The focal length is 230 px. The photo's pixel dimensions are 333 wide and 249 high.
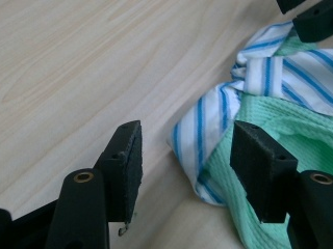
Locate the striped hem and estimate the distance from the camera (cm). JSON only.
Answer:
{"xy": [197, 140], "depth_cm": 12.3}

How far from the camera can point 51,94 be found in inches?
6.10

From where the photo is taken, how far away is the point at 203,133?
12.3 cm

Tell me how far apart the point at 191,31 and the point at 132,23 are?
0.159 feet

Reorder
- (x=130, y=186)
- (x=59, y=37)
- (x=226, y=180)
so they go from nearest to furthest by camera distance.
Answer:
(x=130, y=186) → (x=226, y=180) → (x=59, y=37)

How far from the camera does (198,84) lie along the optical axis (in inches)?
6.44

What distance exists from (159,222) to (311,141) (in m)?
0.100

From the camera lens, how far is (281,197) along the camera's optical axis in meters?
0.068

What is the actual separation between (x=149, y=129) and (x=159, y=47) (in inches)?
2.76

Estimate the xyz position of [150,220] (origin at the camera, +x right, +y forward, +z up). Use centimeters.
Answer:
(-0.9, 12.5, -5.4)

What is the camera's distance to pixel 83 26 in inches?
7.15

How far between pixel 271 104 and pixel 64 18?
172mm

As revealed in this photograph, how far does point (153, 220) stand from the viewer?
12.5 cm

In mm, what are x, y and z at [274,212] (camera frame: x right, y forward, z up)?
(33, 70, -27)

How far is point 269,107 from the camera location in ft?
0.419

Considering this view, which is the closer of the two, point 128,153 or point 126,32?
point 128,153

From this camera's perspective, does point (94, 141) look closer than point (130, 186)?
No

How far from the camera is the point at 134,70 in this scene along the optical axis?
16.6 centimetres
